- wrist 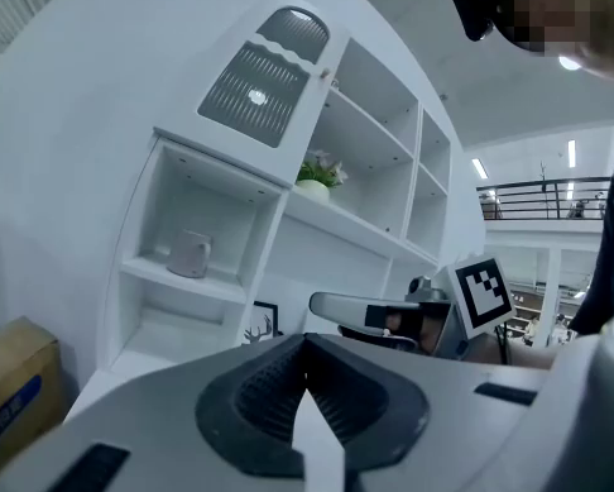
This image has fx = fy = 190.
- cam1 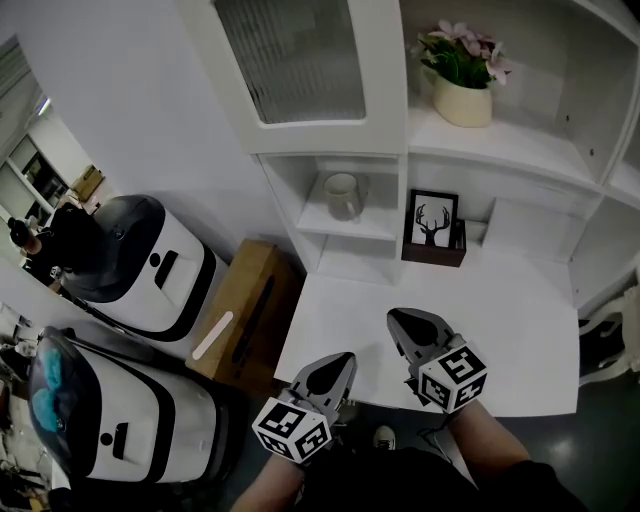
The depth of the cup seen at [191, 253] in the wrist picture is 13.6 inches.
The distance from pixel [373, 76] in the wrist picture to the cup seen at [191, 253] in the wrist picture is 34.6 inches.
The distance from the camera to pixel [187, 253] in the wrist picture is 13.5 inches.
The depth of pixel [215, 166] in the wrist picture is 13.0 inches.
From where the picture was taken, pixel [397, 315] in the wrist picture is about 6.1 inches away.
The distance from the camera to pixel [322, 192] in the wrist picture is 21.3 inches.
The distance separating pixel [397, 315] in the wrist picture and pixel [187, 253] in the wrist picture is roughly 14.6 inches.
